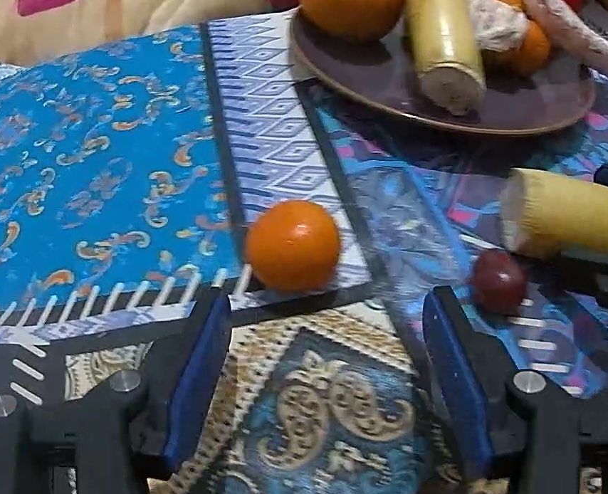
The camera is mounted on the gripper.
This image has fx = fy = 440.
As far as I can tell, point (160, 97) is 23 cm from the camera.
As far as I can tell, point (278, 124) is 21 cm from the camera.
As far as I can tell, point (171, 105) is 22 cm from the camera.
